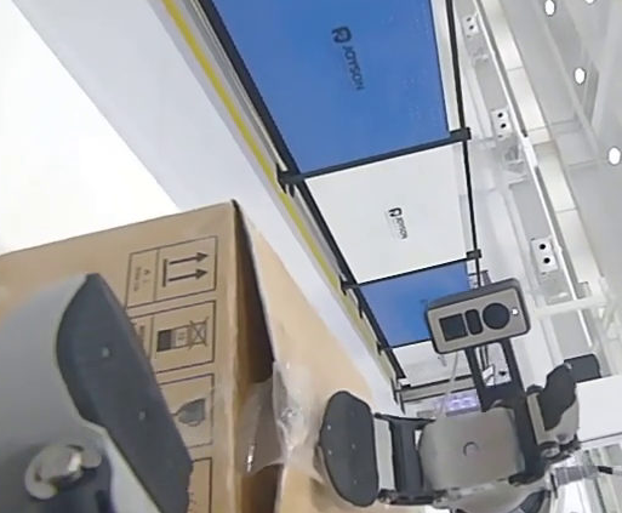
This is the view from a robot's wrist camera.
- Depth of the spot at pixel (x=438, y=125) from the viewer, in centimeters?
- Maybe 301.4 centimeters.
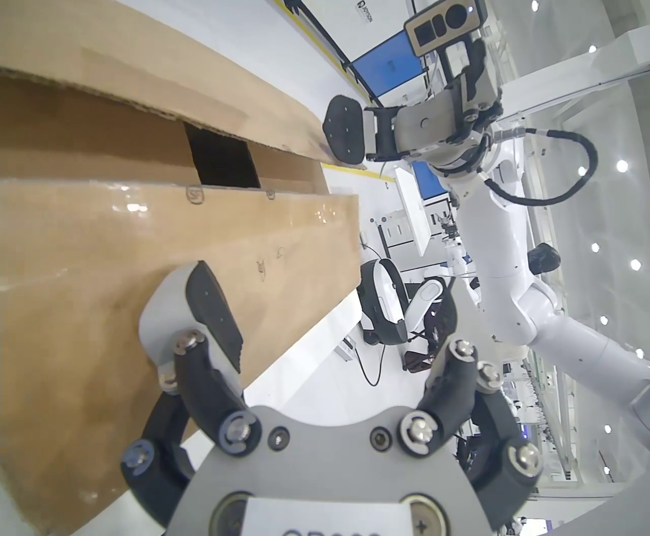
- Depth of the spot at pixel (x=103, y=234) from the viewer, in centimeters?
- Maybe 9.1 centimeters.
